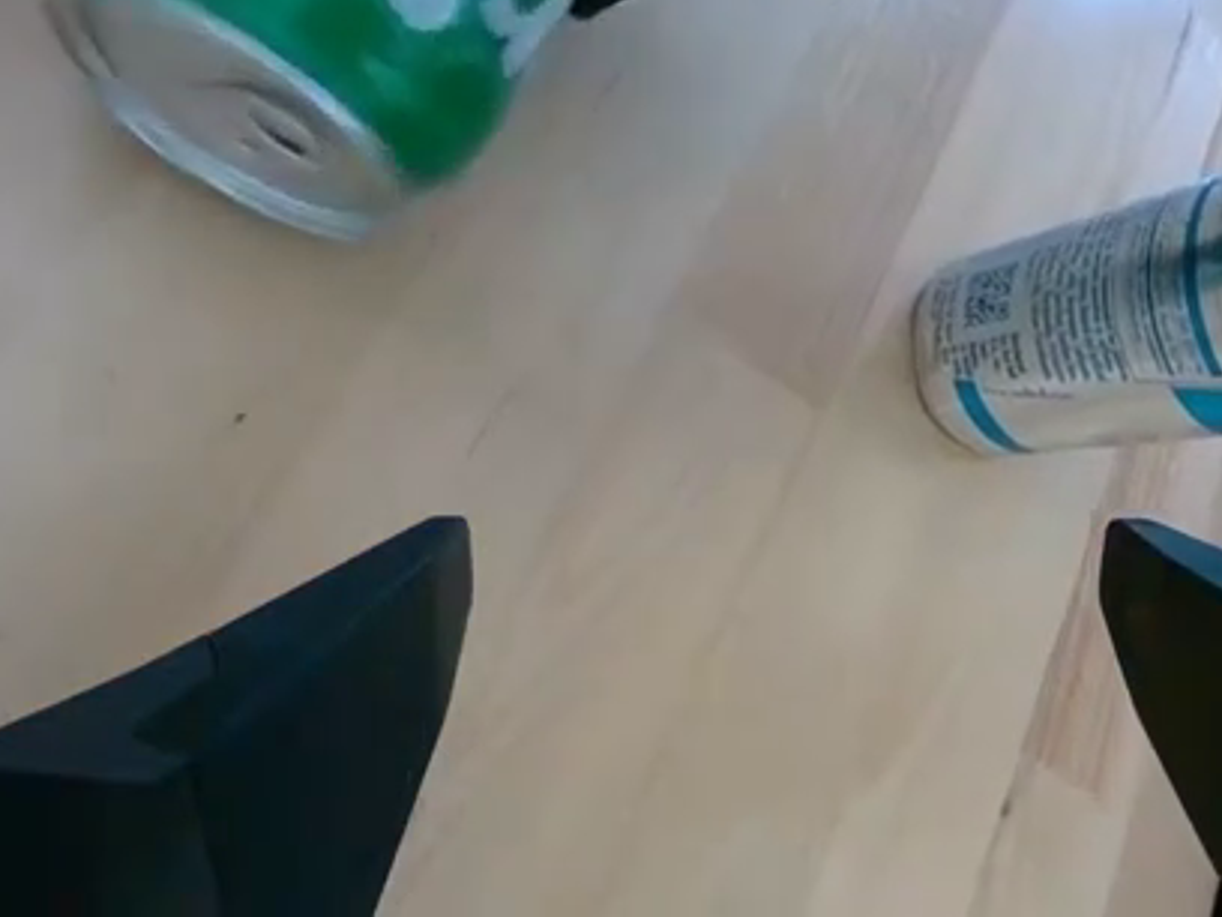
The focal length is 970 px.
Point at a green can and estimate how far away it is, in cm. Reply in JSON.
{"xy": [306, 7], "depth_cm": 13.0}
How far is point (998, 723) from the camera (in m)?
0.248
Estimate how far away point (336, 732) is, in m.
0.075
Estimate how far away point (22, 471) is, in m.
0.154
